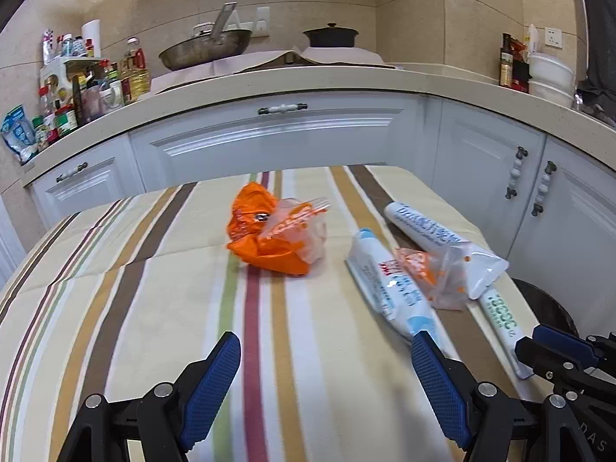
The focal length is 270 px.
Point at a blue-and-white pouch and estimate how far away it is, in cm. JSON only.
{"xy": [387, 286], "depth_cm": 17.4}
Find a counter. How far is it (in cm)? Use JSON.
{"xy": [326, 77], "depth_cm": 52.1}
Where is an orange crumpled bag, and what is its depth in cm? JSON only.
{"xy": [269, 242], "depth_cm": 19.7}
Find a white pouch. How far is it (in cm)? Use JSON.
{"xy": [435, 238], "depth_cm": 21.7}
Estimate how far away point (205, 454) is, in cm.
11.2
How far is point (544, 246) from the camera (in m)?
0.413
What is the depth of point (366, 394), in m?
0.143
